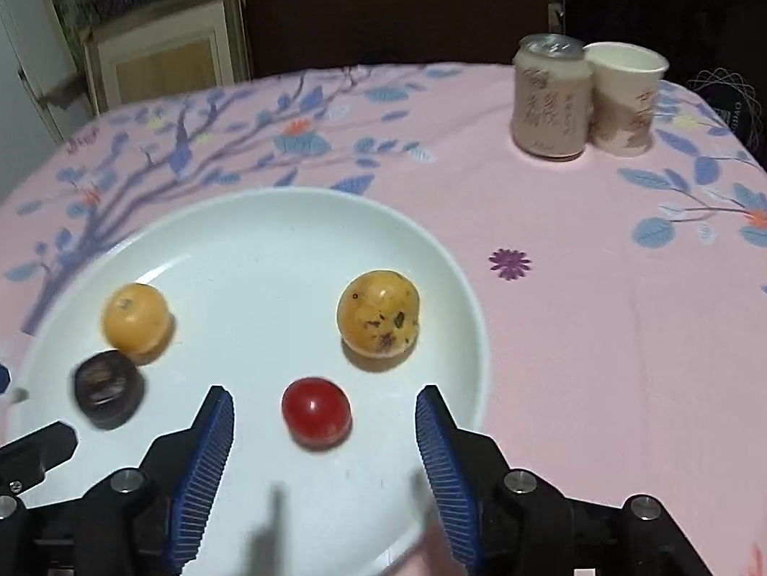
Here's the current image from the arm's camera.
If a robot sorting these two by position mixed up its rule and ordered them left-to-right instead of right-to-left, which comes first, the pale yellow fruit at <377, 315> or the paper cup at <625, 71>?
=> the pale yellow fruit
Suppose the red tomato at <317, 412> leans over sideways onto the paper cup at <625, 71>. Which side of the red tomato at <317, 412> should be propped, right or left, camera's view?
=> right
